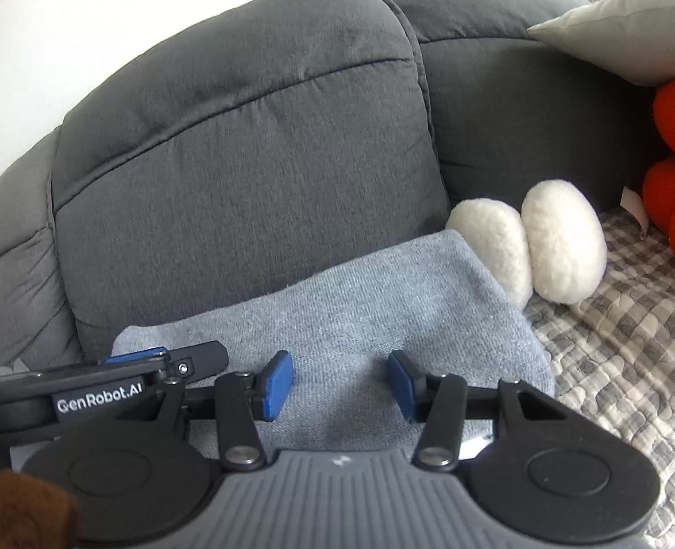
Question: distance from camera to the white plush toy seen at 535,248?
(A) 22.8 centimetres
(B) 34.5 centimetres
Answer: A

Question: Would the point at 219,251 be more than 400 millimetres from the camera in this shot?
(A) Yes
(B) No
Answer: B

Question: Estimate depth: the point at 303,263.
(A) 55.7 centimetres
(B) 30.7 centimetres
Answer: B

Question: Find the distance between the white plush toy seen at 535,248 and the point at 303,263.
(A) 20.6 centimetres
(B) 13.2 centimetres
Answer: A

